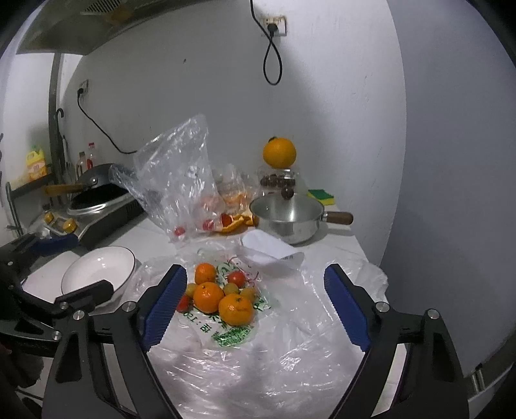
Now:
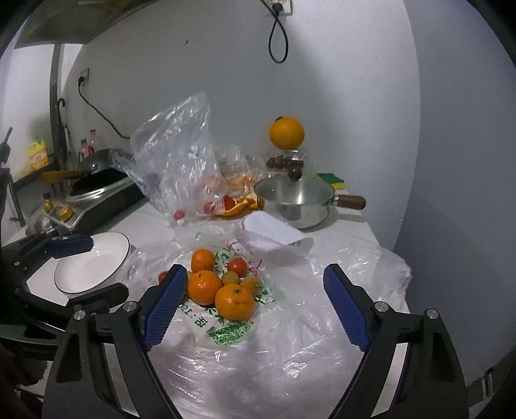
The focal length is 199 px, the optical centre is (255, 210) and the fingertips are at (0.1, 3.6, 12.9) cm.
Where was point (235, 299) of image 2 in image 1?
[237, 306]
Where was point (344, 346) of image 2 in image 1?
[332, 343]
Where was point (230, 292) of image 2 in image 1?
[232, 300]
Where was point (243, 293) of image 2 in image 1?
[243, 301]
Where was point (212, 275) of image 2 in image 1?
[215, 286]
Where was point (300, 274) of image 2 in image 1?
[293, 284]
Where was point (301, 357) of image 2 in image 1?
[295, 353]
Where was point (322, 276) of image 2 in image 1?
[312, 284]
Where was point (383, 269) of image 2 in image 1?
[363, 278]
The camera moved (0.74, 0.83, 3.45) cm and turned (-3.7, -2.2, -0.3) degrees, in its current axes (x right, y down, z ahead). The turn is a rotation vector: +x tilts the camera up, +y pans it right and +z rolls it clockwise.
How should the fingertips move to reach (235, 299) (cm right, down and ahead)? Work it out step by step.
In image 1: (237, 306)
Lens distortion: too large to triangulate
Depth ~ 19.8 cm
Right of the camera ~ -2.1 cm
Down from the camera ~ 9.6 cm
Offset = (right, down, depth) - fingertips = (-2.1, 9.6, 19.8) - (0.1, 3.6, 12.9) = (-2.2, 6.0, 6.9) cm
Would the fingertips close on that exact spot? no
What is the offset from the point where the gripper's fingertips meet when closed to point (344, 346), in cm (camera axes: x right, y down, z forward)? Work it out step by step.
In image 1: (332, 343)
Lens distortion: noticeable, but triangulation still works here
With the camera's turn undone = (332, 343) rotated by (3.7, 2.2, 0.3) degrees = (337, 327)
Parallax in y = 327 - 346 = -19 px
Pixels from centre = 327 - 210 = 117 px
Depth = (focal length * move down - pixels from centre * move ahead) / parallax = (199 * 0.83 - 117 * 3.45) / (-19) = (165.17 - 403.65) / (-19) = -238.48 / (-19) = 12.6 cm
Right of the camera ~ 7.5 cm
Down from the camera ~ 11.4 cm
Offset = (right, down, depth) - fingertips = (7.5, 11.4, 12.6) - (0.1, 3.6, 12.9) = (7.4, 7.8, -0.3) cm
Would the fingertips close on that exact spot? no
